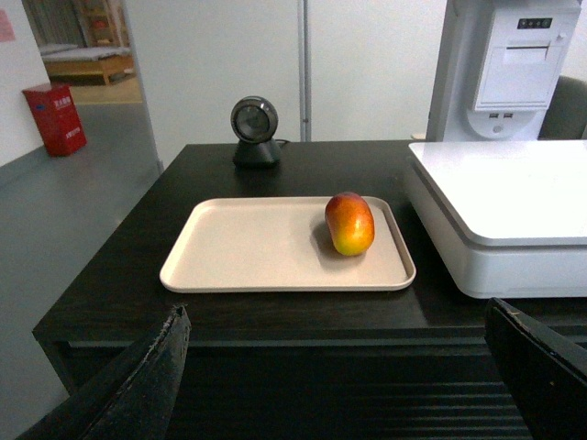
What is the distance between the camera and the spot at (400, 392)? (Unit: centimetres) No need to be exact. Around 39 centimetres.
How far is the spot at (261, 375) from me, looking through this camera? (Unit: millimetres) Around 386 millimetres.
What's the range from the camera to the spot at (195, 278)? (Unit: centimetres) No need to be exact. Around 45 centimetres.
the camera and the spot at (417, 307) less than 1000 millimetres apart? Yep.
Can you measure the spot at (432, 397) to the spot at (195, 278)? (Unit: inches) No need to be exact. Around 12 inches.
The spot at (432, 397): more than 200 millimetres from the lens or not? Yep.
